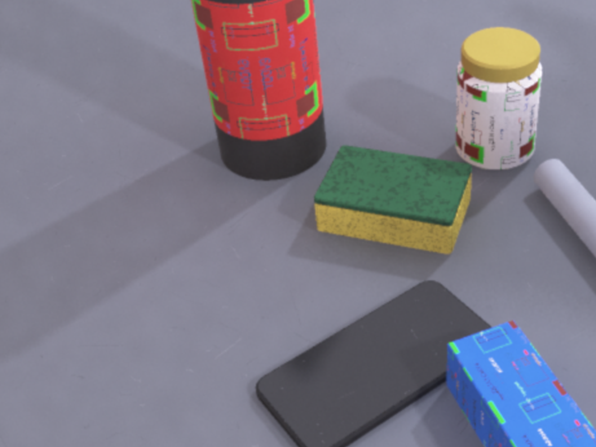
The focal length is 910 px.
1. depth from camera for the point at 515,392
Use centimeters. Leave out the unit.
49.8
2. Where along the depth axis is the sponge at 394,198, counting from the camera (centimeters)? Leave out the unit.
64.0
3. Estimate the distance from the camera to the jar at 498,98. Use centimeters. Leave out the unit.
65.2
4. Along the viewing direction, how far away is the phone at 367,370 (centimeters)? Leave out the unit.
56.1
5. Is the camera more than 30 centimeters away from the point at 517,224? Return a boolean.
True
6. How far away from the viewer does the point at 95,358 sit (centimeters)? Leave out the unit.
60.1
